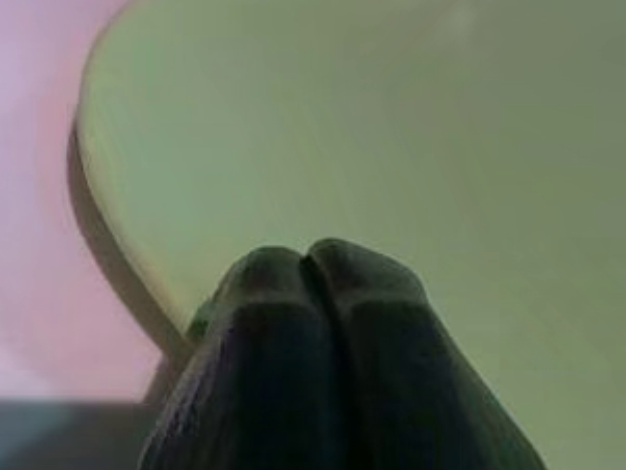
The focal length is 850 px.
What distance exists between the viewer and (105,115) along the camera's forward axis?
0.154 metres

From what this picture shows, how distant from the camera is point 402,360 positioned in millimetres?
71

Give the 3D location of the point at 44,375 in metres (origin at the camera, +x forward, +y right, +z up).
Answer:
(0.114, -0.037, -0.020)

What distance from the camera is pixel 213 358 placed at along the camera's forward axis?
0.244 ft

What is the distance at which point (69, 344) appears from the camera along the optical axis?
11.9cm

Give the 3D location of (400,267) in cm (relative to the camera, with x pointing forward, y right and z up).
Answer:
(9.9, 1.0, -0.4)

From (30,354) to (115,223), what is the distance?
26 mm

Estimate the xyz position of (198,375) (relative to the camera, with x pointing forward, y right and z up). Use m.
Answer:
(0.075, -0.010, -0.013)

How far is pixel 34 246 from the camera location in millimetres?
132

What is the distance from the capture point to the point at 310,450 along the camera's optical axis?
2.50 inches

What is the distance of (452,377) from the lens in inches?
2.79

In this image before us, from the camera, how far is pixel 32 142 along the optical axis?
15.2 centimetres

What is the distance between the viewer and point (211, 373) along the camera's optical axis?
0.237ft
